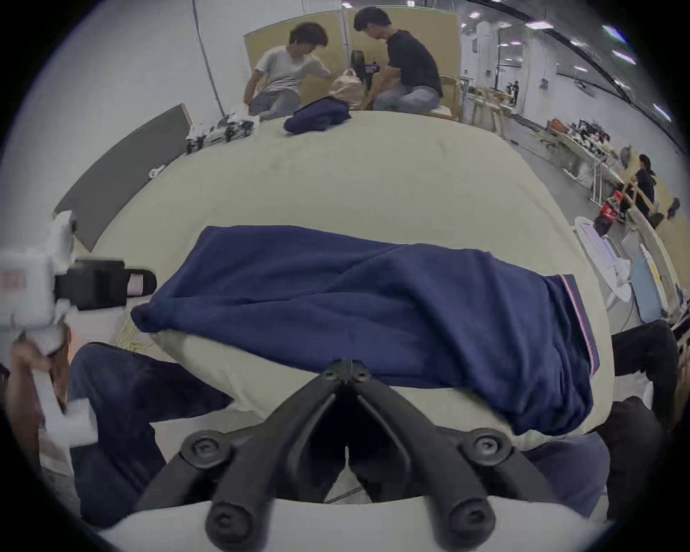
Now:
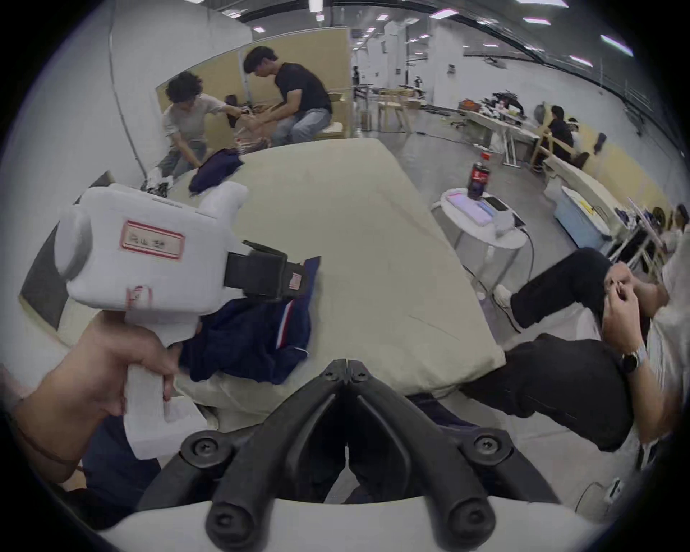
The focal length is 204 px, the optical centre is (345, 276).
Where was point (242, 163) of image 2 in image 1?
[349, 117]
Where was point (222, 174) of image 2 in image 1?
[327, 122]
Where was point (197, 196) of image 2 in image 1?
[296, 138]
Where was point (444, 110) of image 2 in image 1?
[532, 124]
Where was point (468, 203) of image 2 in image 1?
[597, 238]
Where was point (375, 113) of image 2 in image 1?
[470, 110]
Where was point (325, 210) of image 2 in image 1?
[482, 194]
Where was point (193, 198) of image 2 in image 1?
[287, 139]
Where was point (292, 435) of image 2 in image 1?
on the gripper
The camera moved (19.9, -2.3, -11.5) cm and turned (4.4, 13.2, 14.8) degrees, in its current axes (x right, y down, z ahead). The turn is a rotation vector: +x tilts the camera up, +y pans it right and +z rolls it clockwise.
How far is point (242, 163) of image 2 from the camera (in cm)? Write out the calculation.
In image 1: (349, 117)
Lens distortion: too large to triangulate
Depth by eye: about 82.8 cm
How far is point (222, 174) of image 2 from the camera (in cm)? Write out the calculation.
In image 1: (327, 122)
Lens distortion: too large to triangulate
Depth by eye: about 72.6 cm
